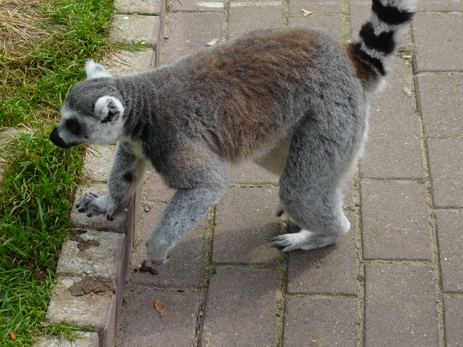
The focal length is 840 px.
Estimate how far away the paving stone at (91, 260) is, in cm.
325.4
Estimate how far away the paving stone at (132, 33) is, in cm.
420.3
